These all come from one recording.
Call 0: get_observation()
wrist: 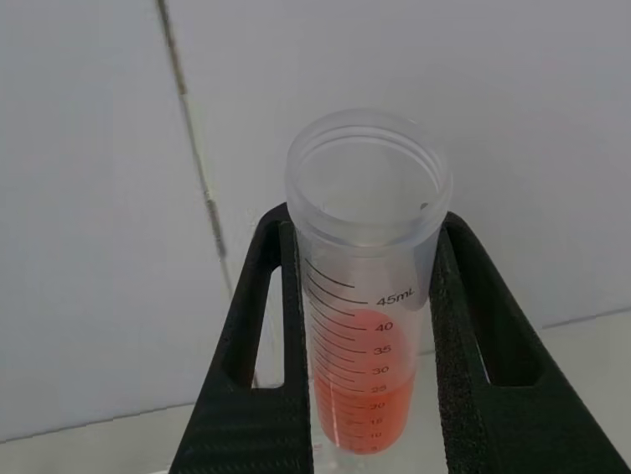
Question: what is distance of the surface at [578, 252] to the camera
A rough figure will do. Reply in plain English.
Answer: Roughly 17 inches.

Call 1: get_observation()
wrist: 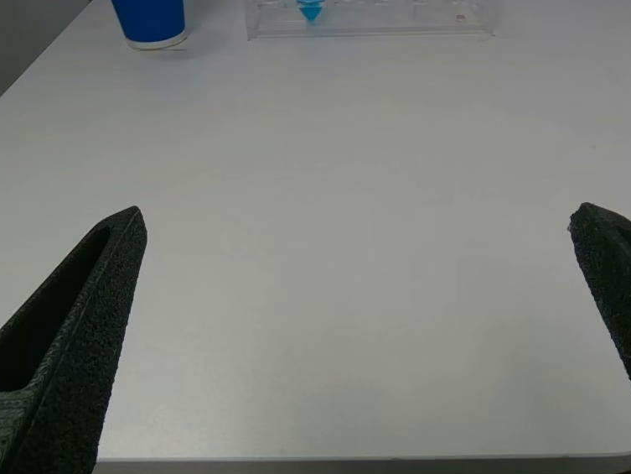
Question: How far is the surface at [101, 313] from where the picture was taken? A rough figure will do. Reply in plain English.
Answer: It's roughly 4 inches from the lens.

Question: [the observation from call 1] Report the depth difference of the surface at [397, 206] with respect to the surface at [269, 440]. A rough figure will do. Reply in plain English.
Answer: Approximately 4 inches.

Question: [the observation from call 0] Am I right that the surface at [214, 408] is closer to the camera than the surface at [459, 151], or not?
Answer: yep

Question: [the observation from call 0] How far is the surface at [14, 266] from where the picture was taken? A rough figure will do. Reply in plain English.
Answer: Roughly 14 inches from the viewpoint.

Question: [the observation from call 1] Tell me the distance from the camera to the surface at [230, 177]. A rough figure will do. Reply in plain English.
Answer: I'd say 14 inches.

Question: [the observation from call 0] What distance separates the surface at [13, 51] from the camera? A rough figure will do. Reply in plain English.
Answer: Depth: 11 inches.

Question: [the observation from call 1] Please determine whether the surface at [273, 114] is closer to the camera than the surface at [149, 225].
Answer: nope

